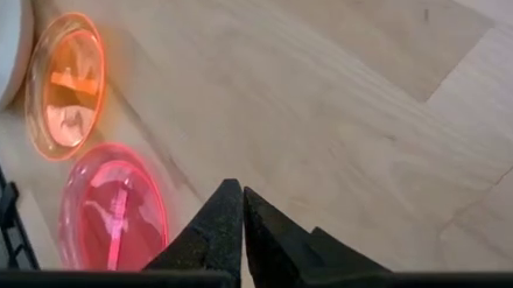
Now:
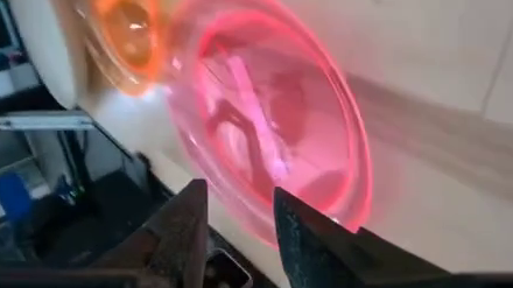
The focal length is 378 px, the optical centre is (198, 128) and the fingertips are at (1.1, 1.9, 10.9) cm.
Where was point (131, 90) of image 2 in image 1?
[41, 147]
